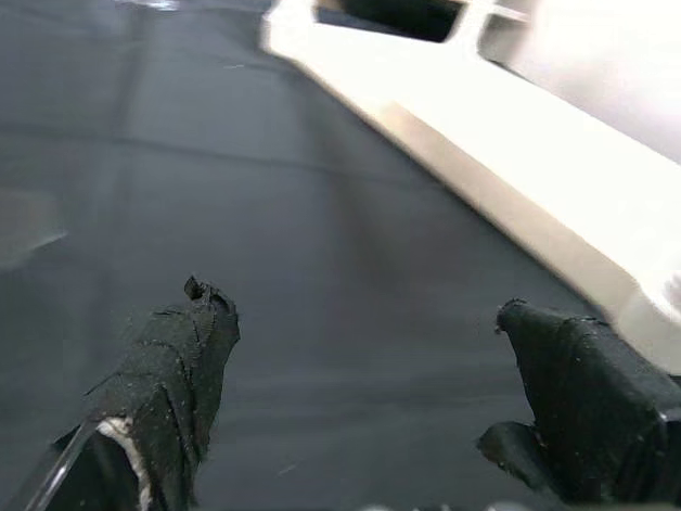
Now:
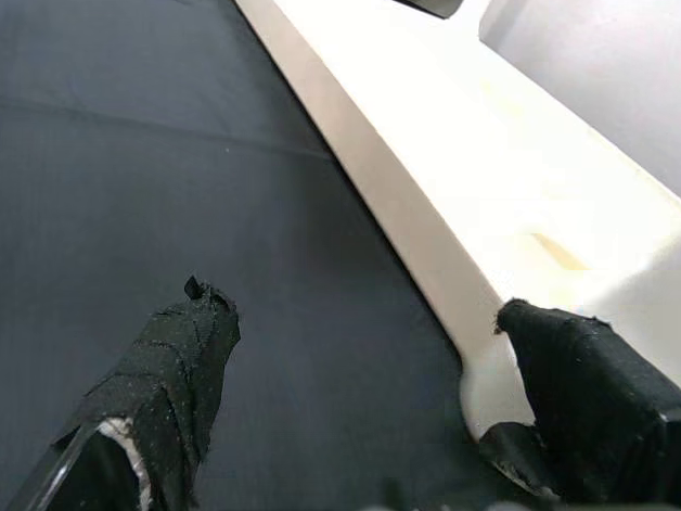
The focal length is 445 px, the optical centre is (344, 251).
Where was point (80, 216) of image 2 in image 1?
[218, 231]
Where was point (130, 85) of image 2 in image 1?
[238, 147]
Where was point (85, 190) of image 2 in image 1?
[218, 215]
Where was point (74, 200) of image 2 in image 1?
[213, 221]
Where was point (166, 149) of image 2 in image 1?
[265, 188]
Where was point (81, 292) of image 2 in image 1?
[224, 274]
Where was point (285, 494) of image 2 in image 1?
[352, 388]
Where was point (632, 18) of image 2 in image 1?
[662, 52]
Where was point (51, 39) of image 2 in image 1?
[187, 121]
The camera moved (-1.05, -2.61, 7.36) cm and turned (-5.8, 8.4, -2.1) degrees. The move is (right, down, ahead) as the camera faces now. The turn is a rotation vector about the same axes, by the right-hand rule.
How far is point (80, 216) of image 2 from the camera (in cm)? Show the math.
Match in image 1: (218, 231)
Lens distortion: small
Corrected for the turn = (218, 231) rotated by (5.8, -8.4, 2.1) degrees = (144, 177)
Parallax in x = 144 - 80 = 64 px
Pixels from centre = 144 - 344 = -200 px
Depth = (focal length · move right - pixels from centre · move ahead) / parallax = (445 · (-1.05) - (-200) · 7.36) / 64 = (-467.25 - (-1472)) / 64 = 1004.75 / 64 = 15.7 cm
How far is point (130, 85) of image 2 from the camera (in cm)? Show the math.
Match in image 1: (238, 147)
Lens distortion: small
Corrected for the turn = (238, 147) rotated by (5.8, -8.4, 2.1) degrees = (167, 86)
Parallax in x = 167 - 130 = 37 px
Pixels from centre = 167 - 344 = -177 px
Depth = (focal length · move right - pixels from centre · move ahead) / parallax = (445 · (-1.05) - (-177) · 7.36) / 37 = (-467.25 - (-1302.72)) / 37 = 835.47 / 37 = 22.6 cm
